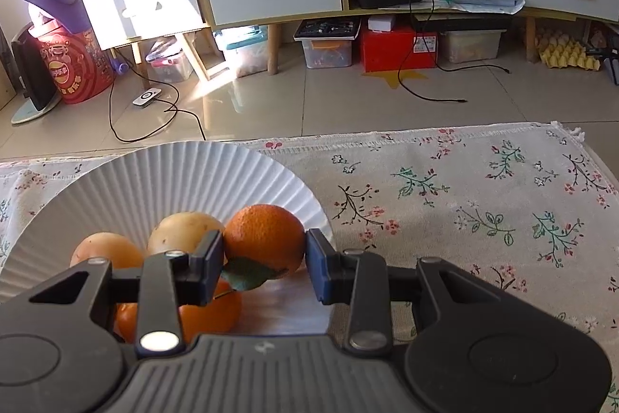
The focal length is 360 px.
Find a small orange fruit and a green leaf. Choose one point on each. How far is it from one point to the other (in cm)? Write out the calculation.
Small orange fruit: pixel (262, 233), depth ~ 13.8 cm
Green leaf: pixel (246, 274), depth ~ 13.7 cm
Difference across the image ~ 1.8 cm
Depth difference = 13.8 - 13.7 = 0.1 cm
Total distance = sqrt(difference across the image**2 + depth difference**2) = sqrt(1.8**2 + 0.1**2) = 1.8 cm
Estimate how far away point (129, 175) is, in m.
0.244
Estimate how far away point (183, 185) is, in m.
0.238
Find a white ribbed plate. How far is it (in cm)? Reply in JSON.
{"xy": [127, 194], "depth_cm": 23.9}
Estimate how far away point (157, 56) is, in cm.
109.5
